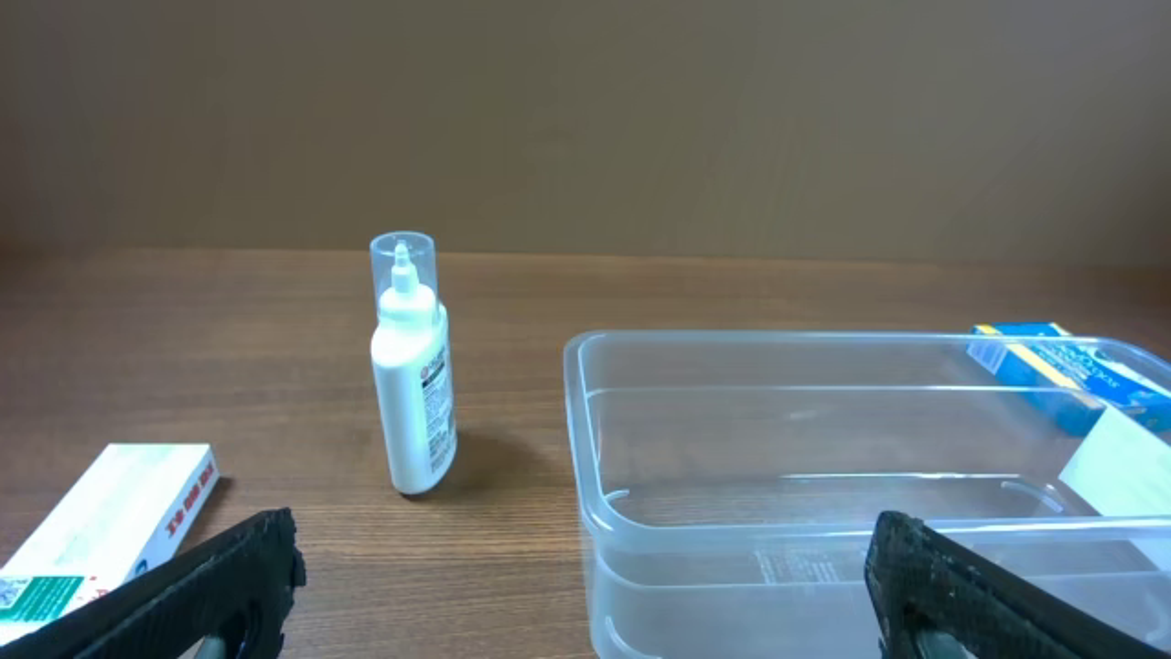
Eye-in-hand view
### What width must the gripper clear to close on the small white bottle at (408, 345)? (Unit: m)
0.037 meters

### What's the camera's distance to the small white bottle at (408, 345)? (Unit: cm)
28.5 centimeters

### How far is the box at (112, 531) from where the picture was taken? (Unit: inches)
10.6 inches

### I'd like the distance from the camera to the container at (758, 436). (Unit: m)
0.338 meters

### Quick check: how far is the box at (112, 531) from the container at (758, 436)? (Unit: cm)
32.3 centimeters

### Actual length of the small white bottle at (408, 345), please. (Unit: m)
0.141 meters

